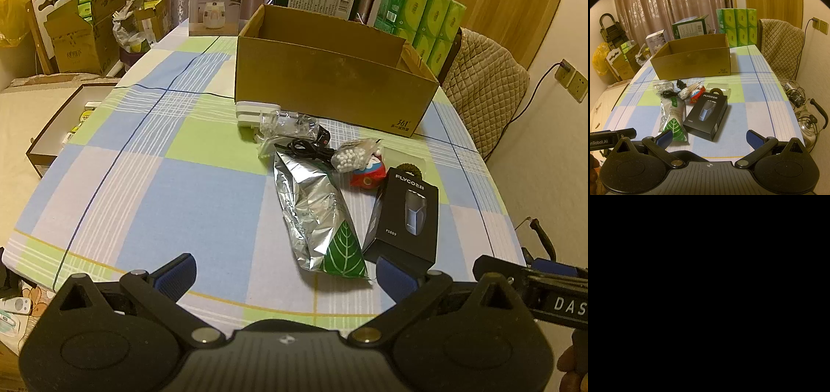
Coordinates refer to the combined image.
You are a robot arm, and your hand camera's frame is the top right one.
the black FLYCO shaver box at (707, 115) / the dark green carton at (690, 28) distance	55.0 cm
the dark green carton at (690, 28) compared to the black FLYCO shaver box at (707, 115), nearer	the black FLYCO shaver box
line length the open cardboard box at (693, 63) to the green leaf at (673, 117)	23.2 cm
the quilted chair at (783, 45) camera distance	64.1 cm
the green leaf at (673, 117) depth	29.8 cm
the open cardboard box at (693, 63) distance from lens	41.7 cm
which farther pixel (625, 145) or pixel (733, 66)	pixel (733, 66)
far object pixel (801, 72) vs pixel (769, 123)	pixel (801, 72)
